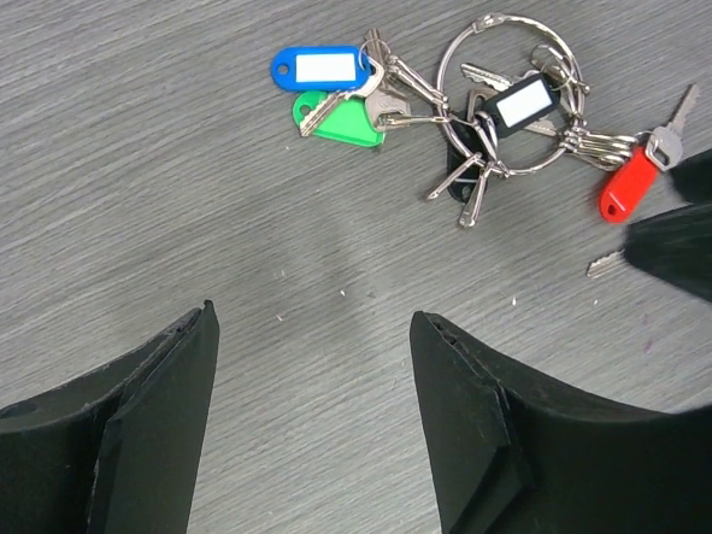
A box must be placed so both the bare silver key at x=611, y=262 and the blue tag at x=328, y=69 are to its right in the image. Which one should it sit just beside, the blue tag at x=328, y=69 or the bare silver key at x=611, y=262? The blue tag.
A graduated filter darkens the photo progressively toward its top edge. Which of the blue tag at x=328, y=69 or the red-headed key at x=630, y=183 gets darkened more? The blue tag.
Would moving the red-headed key at x=630, y=183 a bit to the left, as the camera sees it, bring it sideways closer to the blue tag at x=328, y=69? Yes.
Which side should I shove the red-headed key at x=630, y=183 from, right or left, so it slides out of the frame across the closer side edge? Left.
